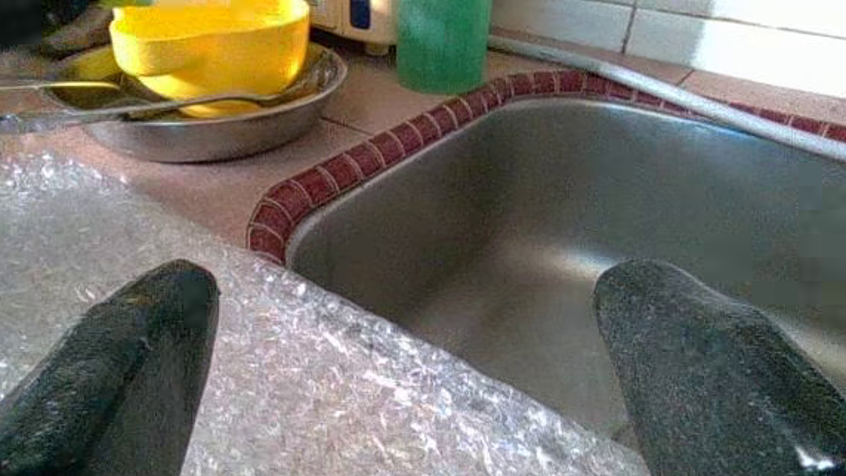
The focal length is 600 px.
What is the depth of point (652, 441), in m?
0.08
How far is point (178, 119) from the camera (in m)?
0.30
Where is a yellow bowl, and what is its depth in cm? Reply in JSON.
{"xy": [187, 46], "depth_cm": 28.8}
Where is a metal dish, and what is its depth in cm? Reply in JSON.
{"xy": [173, 138], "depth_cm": 28.0}
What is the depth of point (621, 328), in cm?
9.1
